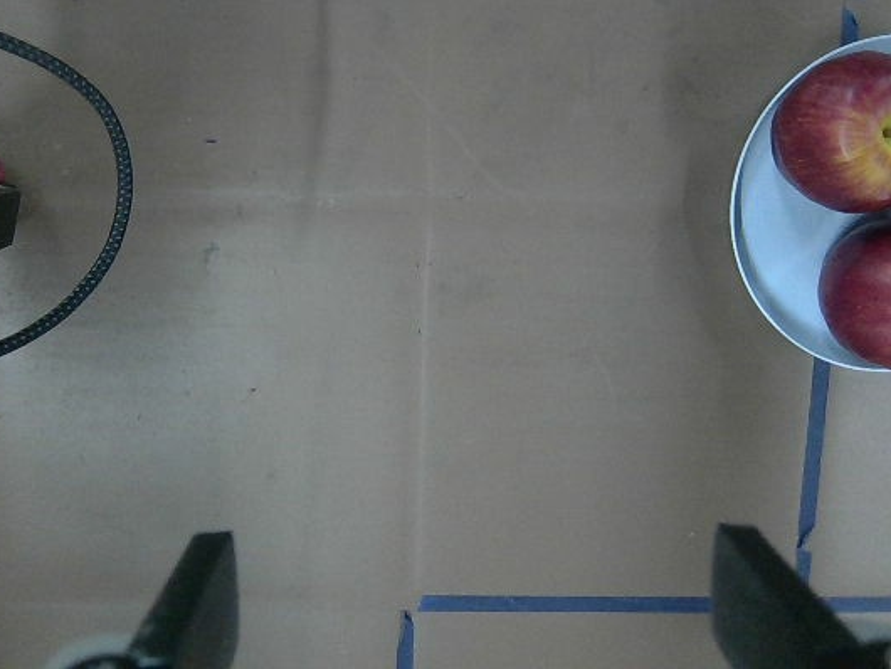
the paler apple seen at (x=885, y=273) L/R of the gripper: right
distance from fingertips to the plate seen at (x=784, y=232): 13.5 in
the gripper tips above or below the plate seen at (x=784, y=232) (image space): below
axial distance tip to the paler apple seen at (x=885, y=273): 9.0 in
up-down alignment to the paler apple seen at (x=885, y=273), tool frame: up: 1.3 in
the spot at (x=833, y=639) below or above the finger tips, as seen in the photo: below
